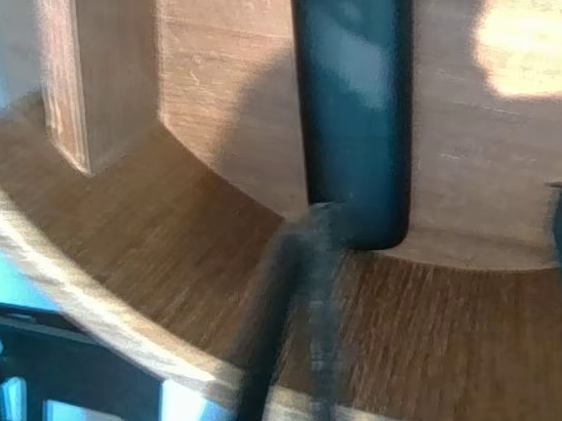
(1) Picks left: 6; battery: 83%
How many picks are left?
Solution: There are 6 picks left.
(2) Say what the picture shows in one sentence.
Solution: It is a close view into a curved wooden container holding a long, dark, rounded object, with a blurred black shape in front.
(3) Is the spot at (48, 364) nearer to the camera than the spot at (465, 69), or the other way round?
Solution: spot at (465, 69)
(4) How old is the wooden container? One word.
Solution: Unknown
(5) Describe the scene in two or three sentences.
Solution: A long, dark object with rounded corners lies inside a curved wooden container. A blurry black shape, probably part of the gripper, reaches in from the bottom edge. Bright light falls on the wood at the upper right, and dark structures show at the lower left.
